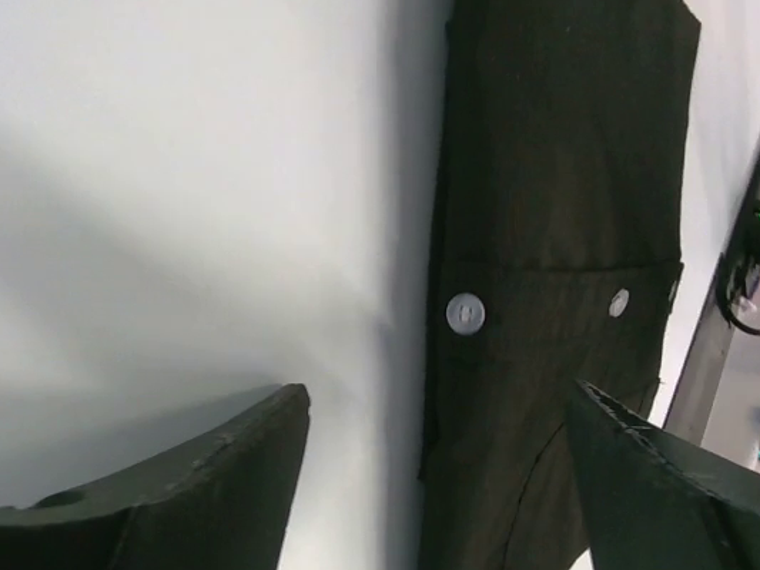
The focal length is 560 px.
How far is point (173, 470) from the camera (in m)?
0.088
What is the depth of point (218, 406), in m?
0.132
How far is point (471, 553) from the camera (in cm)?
18.8
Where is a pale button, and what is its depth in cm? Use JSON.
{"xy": [466, 308], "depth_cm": 16.3}
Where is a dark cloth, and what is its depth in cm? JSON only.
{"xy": [571, 76], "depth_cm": 18.1}
